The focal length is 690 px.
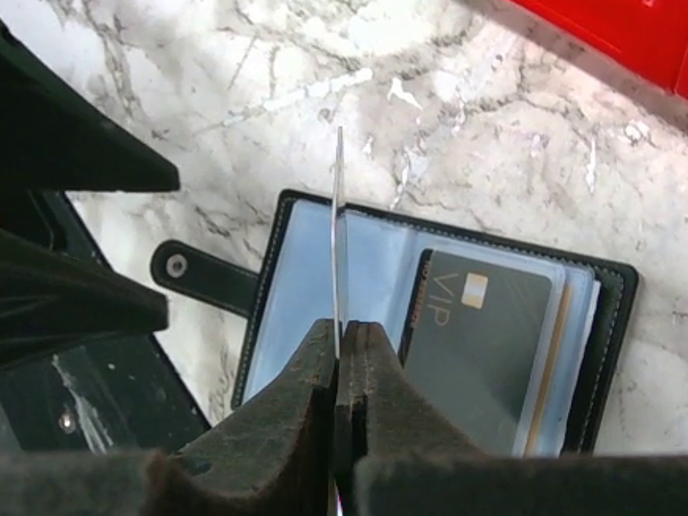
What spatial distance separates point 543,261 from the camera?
0.729ft

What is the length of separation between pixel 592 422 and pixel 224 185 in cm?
20.6

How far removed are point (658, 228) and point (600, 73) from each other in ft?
0.189

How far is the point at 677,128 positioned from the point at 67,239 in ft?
1.129

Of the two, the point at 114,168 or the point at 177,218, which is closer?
the point at 114,168

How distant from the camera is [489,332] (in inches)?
8.98

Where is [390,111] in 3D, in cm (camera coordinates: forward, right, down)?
(28.1, 2.0, -6.1)

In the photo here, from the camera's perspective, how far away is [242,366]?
306mm

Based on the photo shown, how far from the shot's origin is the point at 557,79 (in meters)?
0.238

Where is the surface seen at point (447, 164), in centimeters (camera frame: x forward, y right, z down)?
(26.2, 4.0, -3.6)

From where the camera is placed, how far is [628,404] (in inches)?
8.34

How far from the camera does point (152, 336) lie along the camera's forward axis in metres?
0.361

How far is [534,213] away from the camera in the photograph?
238 millimetres

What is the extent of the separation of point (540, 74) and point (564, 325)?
0.092m

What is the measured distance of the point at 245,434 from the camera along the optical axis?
0.085 m

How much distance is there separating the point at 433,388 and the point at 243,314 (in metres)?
0.109

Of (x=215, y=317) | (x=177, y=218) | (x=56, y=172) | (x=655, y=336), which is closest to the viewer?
(x=655, y=336)

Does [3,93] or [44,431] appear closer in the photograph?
[3,93]

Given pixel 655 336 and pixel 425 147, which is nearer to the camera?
pixel 655 336

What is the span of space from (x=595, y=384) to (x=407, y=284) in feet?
0.253

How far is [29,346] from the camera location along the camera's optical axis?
22.9cm

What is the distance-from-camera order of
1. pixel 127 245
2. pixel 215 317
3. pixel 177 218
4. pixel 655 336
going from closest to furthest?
1. pixel 655 336
2. pixel 215 317
3. pixel 177 218
4. pixel 127 245

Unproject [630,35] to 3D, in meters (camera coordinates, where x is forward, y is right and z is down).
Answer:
(0.186, 0.080, -0.062)
